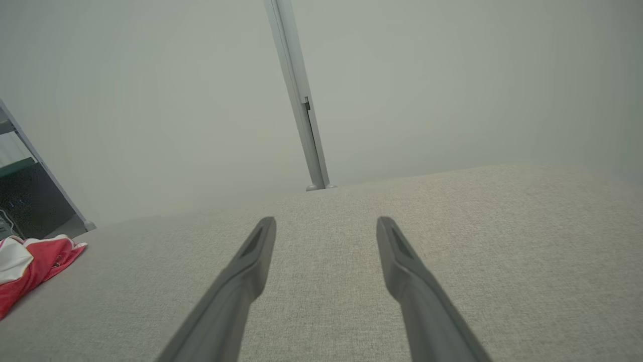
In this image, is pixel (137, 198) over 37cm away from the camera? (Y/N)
Y

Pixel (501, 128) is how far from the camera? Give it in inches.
23.9in, roughly.

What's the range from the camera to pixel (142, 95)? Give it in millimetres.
Roughly 718mm.

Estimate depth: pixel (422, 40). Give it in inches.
Around 21.5in.

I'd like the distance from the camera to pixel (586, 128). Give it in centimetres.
57.0cm, roughly.

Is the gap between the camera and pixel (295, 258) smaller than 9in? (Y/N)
N

